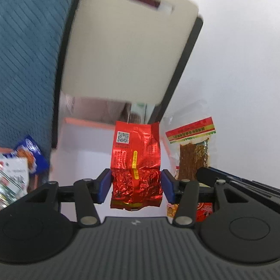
Input: Work out how far the crinkled red foil snack packet at <136, 166> is from the camera's viewpoint.
Output: 0.162 metres
Input: What is the distance between the camera and the surface at <200, 71>?
Output: 0.597 metres
Input: Give me the range from the camera to the blue-and-white snack bag at <29, 159>.
Output: 0.355 metres
